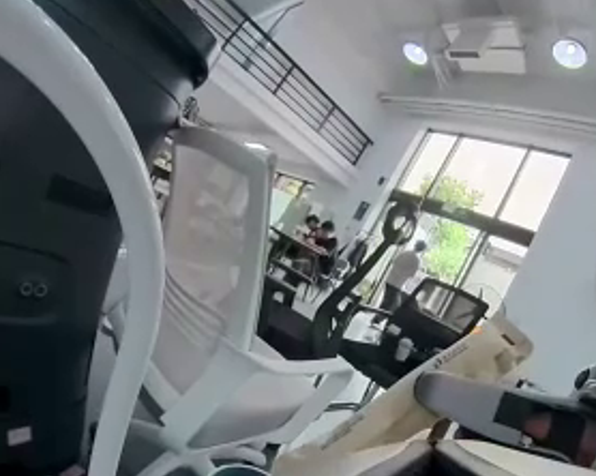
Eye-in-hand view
[INFO] distant one of pixel (447,63), pixel (172,206): pixel (447,63)
[INFO] estimated depth of pixel (254,380): 61 cm
[INFO] pixel (519,234) z-depth: 379 cm
[INFO] pixel (356,3) depth (from camera): 509 cm
[INFO] distance from camera to pixel (236,61): 496 cm
[INFO] lens-to-pixel (519,69) distance: 381 cm
[INFO] measured distance pixel (254,380) to pixel (172,206): 43 cm
